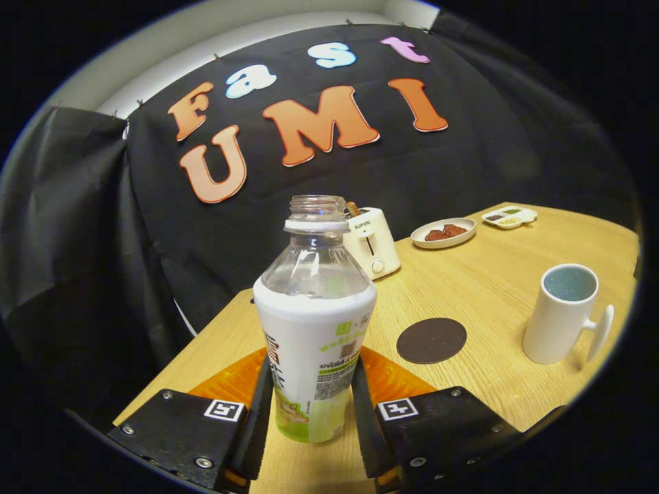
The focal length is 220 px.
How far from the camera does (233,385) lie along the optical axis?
0.274ft

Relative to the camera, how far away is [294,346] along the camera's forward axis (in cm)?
8.6

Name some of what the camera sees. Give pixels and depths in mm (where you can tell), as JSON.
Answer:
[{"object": "bottle", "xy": [313, 329], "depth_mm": 82}, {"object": "tabletop", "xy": [486, 274]}]

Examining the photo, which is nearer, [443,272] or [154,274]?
[443,272]

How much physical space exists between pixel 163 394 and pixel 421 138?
2.847 ft

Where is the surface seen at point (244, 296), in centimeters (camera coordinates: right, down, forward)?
(-25.5, 17.2, 62.9)

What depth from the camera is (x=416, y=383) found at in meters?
0.09

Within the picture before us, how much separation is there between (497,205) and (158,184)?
140.2cm

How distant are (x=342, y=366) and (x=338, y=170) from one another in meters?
0.68

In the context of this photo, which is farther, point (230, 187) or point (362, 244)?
point (230, 187)

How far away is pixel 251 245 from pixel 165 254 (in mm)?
438

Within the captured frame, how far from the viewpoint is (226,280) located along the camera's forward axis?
81.9 centimetres

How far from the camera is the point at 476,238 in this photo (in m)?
0.47

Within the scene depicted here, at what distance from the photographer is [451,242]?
1.533 ft

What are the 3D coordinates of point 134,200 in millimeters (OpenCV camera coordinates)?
(-887, -262, 725)

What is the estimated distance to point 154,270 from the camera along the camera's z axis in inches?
28.94

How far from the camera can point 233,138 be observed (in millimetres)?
666

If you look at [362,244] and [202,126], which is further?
[202,126]
